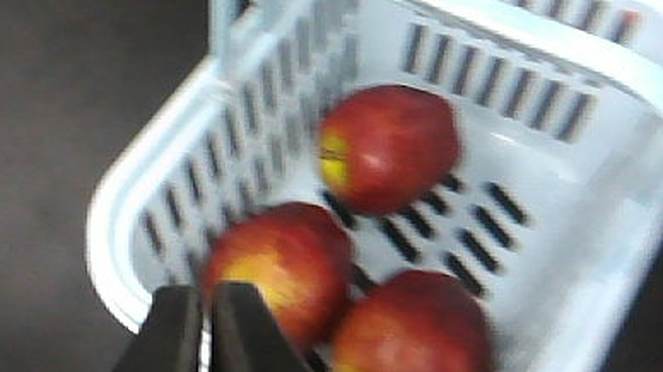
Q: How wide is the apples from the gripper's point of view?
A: approximately 7.7 centimetres
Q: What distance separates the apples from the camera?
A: approximately 44.8 centimetres
